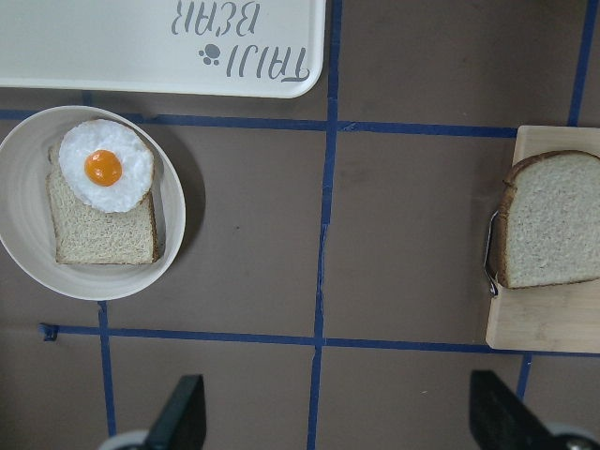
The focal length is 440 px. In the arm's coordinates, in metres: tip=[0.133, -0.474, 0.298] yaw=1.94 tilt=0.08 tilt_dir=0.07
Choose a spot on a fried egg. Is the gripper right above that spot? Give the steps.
Fried egg: at (107, 164)
Where the gripper would land: (320, 225)
Error right in the picture ≈ -0.203 m
Error up in the picture ≈ 0.070 m
Picture right, in the arm's axes = (cos(yaw), sin(yaw)) = (cos(1.94), sin(1.94)) = (-0.361, 0.933)
Picture up, in the arm's axes = (-sin(yaw), cos(yaw)) = (-0.933, -0.361)
Move = error right · picture right + error up · picture up = -0.203 · (-0.361, 0.933) + 0.070 · (-0.933, -0.361) = (0.008, -0.215) m
New position = tip + move = (0.133, -0.474) + (0.008, -0.215) = (0.141, -0.689) m
Length of the move = √(0.008² + (-0.215)²) = 0.215 m
Lined up (within 0.02 m)? 0.215 ≥ 0.02, so no
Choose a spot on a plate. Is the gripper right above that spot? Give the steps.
Plate: at (28, 239)
Where the gripper would land: (320, 225)
Error right in the picture ≈ -0.307 m
Error up in the picture ≈ -0.008 m
Picture right, in the arm's axes = (cos(yaw), sin(yaw)) = (cos(1.94), sin(1.94)) = (-0.361, 0.933)
Picture up, in the arm's axes = (-sin(yaw), cos(yaw)) = (-0.933, -0.361)
Move = error right · picture right + error up · picture up = -0.307 · (-0.361, 0.933) + (-0.008) · (-0.933, -0.361) = (0.118, -0.284) m
New position = tip + move = (0.133, -0.474) + (0.118, -0.284) = (0.251, -0.758) m
Length of the move = √(0.118² + (-0.284)²) = 0.308 m
Lined up (within 0.02 m)? 0.308 ≥ 0.02, so no
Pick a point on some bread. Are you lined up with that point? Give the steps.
Bread: at (548, 211)
Where the gripper would land: (320, 225)
Error right in the picture ≈ 0.223 m
Error up in the picture ≈ 0.016 m
Picture right, in the arm's axes = (cos(yaw), sin(yaw)) = (cos(1.94), sin(1.94)) = (-0.361, 0.933)
Picture up, in the arm's axes = (-sin(yaw), cos(yaw)) = (-0.933, -0.361)
Move = error right · picture right + error up · picture up = 0.223 · (-0.361, 0.933) + 0.016 · (-0.933, -0.361) = (-0.095, 0.202) m
New position = tip + move = (0.133, -0.474) + (-0.095, 0.202) = (0.038, -0.272) m
Length of the move = √((-0.095)² + 0.202²) = 0.223 m
Lined up (within 0.02 m)? 0.223 ≥ 0.02, so no
